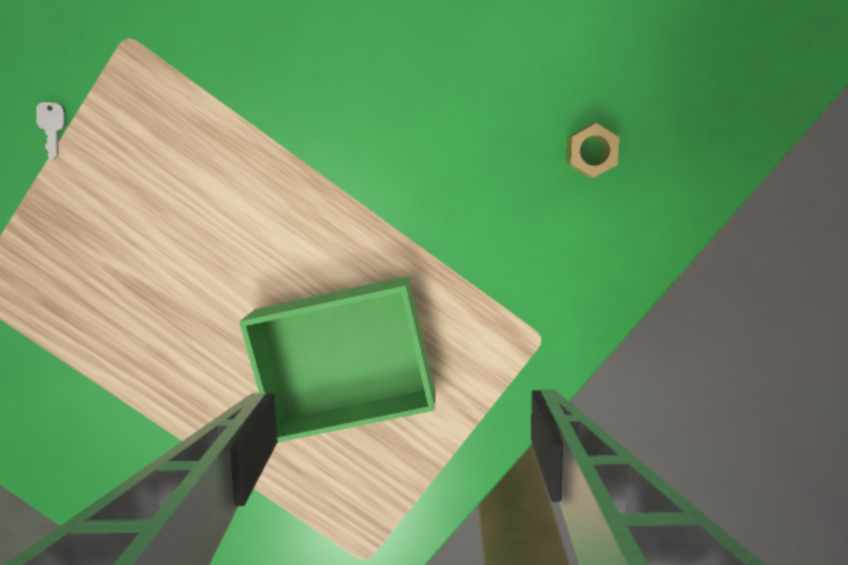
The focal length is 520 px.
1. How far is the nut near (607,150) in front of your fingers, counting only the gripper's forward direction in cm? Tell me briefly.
Looks like 22.7 cm.
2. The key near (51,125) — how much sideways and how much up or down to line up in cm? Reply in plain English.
Needs 26.6 cm left and 9.2 cm up to point at the key near (51,125).
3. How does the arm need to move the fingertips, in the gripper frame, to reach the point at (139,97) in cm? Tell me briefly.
Head 20.3 cm left, 11.2 cm up and 24.6 cm forward.
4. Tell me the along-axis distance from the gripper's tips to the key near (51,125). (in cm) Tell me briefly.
That'd be 24.4 cm.
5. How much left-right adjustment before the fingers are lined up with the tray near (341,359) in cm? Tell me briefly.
Looks like 6.1 cm left.
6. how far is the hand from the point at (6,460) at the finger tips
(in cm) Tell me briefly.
My estimate: 44.3 cm.
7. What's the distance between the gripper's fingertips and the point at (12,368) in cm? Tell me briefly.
41.1 cm, roughly.
